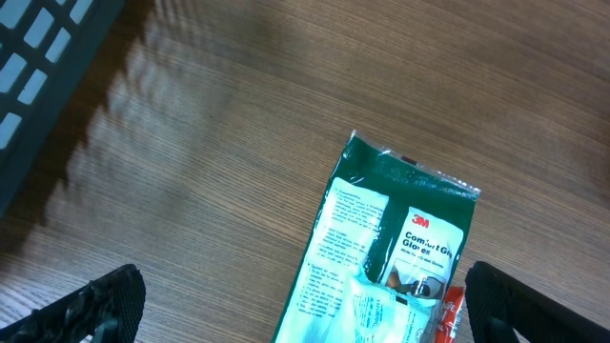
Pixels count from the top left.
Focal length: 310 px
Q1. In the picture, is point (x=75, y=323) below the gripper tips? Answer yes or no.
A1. yes

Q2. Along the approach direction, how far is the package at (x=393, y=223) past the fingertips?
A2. about 15.2 cm

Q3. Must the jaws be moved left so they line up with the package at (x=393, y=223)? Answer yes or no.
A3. no

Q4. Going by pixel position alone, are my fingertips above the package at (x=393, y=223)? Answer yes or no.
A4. no

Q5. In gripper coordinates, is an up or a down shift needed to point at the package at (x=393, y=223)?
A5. down

